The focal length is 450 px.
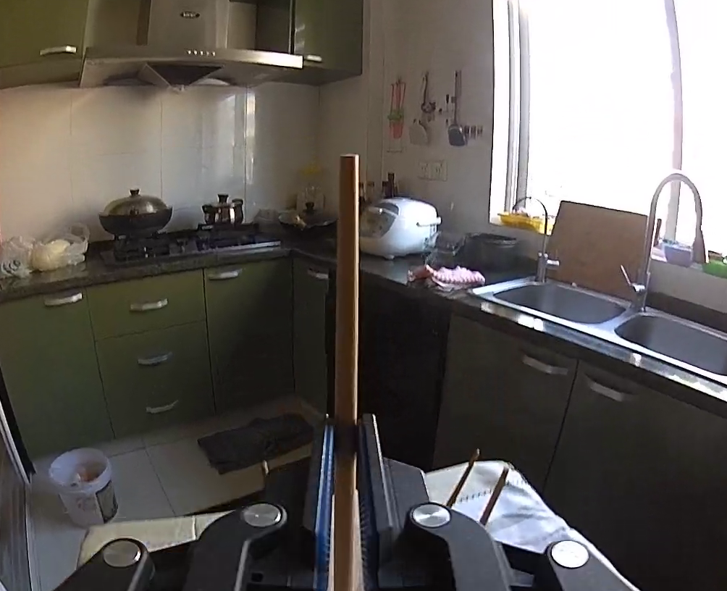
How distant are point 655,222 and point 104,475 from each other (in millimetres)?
1912

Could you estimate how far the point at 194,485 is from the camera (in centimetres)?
150.4

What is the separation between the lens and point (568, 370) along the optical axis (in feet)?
3.050

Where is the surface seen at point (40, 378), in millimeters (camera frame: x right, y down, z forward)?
(-1210, 297, 1335)

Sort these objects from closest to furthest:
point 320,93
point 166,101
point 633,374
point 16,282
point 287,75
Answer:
point 633,374, point 16,282, point 166,101, point 287,75, point 320,93

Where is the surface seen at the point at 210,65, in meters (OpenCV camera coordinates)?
(-0.637, -0.991, 1.643)

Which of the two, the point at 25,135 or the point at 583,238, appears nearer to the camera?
the point at 583,238

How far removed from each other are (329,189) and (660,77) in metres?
1.740

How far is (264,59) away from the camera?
1673 mm

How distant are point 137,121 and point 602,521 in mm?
2361

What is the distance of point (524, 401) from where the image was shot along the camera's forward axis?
3.430 ft

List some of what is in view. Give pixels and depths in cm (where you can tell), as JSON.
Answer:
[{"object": "light wooden chopstick", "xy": [347, 311]}, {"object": "white bucket", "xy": [85, 483], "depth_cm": 117.7}, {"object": "double sink", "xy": [621, 316], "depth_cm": 109.4}]

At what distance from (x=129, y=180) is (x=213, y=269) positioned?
2.321 feet

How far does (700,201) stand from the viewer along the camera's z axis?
34.21 inches

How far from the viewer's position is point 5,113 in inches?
55.29

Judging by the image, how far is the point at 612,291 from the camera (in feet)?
4.138

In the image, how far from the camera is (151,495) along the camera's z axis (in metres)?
1.417

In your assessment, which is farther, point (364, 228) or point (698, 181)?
point (364, 228)
